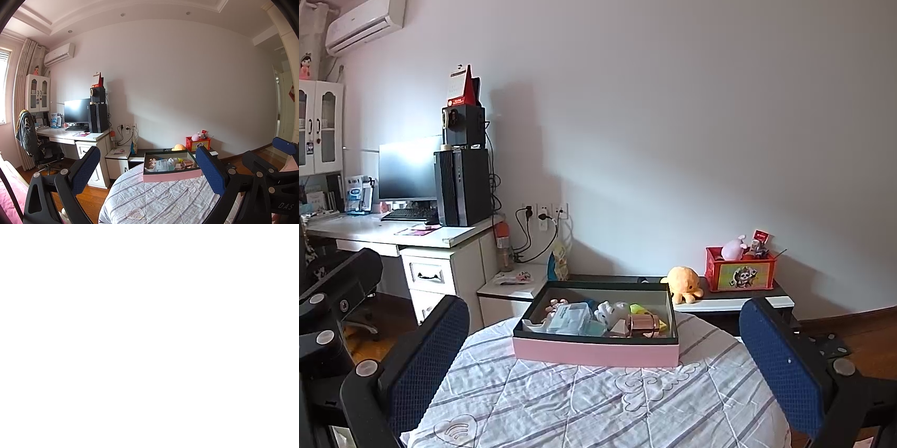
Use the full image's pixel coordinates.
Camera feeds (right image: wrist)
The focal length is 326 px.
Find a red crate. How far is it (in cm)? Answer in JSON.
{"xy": [740, 271], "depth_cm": 140.2}
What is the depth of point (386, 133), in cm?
179.2
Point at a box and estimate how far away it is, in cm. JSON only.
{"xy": [595, 351], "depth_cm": 49.1}
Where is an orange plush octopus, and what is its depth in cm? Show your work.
Location: (684, 282)
Edge pixels: (676, 266), (690, 303)
Apparent size = √((690 − 676)² + (303 − 266)²) = 40 px
Physical size ≈ 17.6 cm
Depth = focal length × physical size ÷ apparent size = 326 × 17.6 ÷ 40 = 143.4 cm
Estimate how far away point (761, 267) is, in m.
1.384
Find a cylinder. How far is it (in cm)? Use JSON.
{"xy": [643, 323], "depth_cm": 52.6}
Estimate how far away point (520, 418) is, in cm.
36.4
